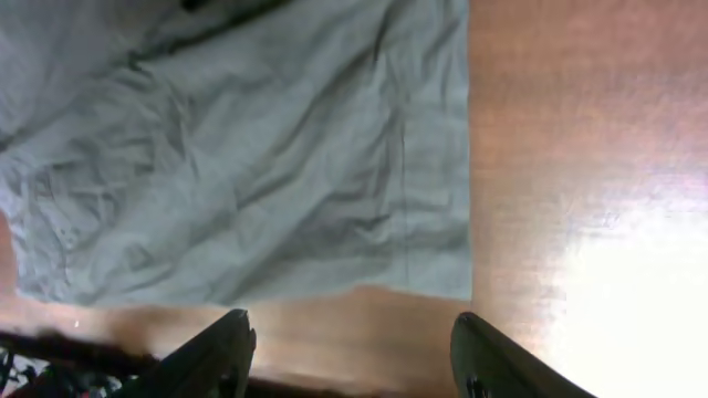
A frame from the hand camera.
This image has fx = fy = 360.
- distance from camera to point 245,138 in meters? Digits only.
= 0.287
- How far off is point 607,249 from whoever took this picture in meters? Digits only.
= 0.226
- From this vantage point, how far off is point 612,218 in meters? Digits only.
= 0.220
